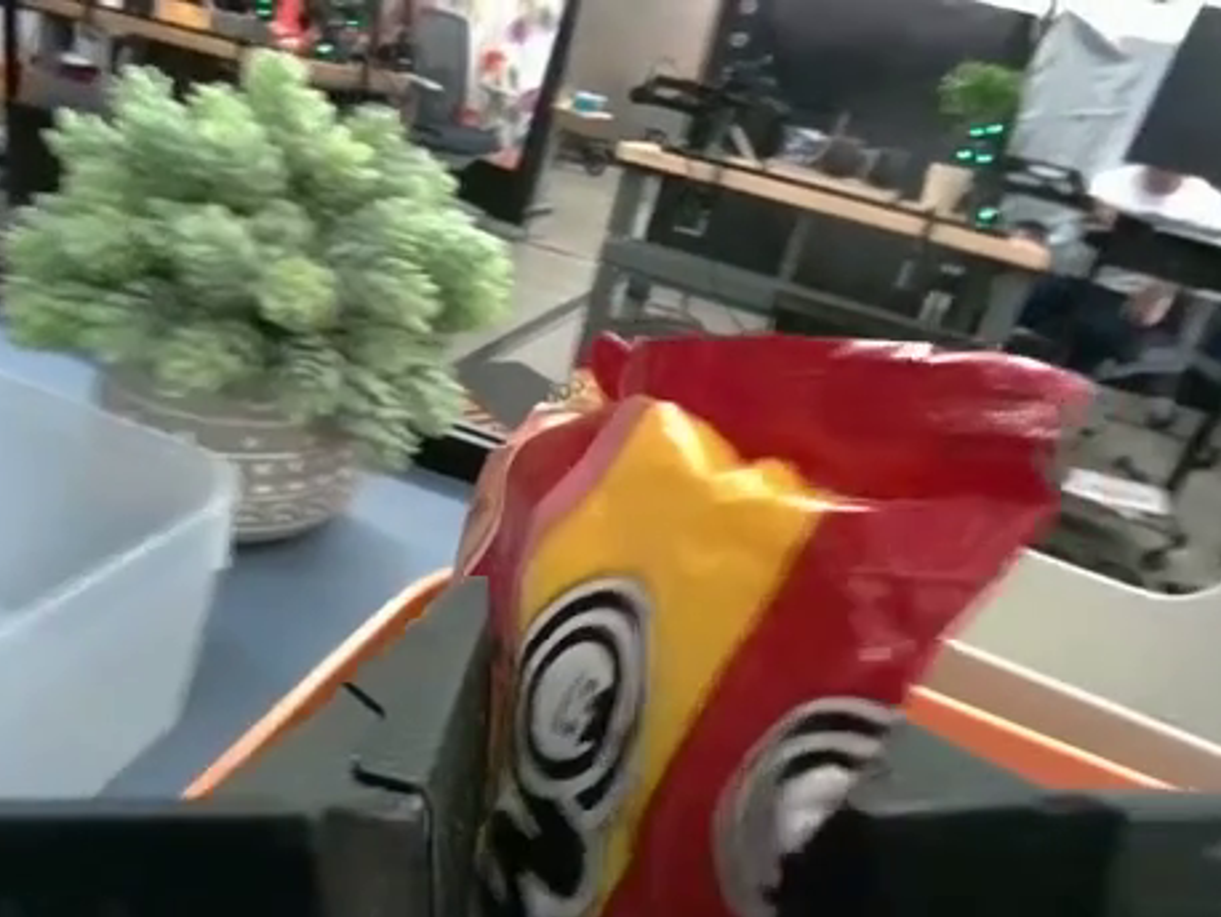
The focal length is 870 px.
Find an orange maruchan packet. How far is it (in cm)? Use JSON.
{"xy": [747, 523], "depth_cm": 6.2}
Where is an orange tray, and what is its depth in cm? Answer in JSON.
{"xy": [1049, 758], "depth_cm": 15.0}
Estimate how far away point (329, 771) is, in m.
0.062
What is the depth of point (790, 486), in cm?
6.4
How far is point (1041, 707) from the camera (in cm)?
16.6
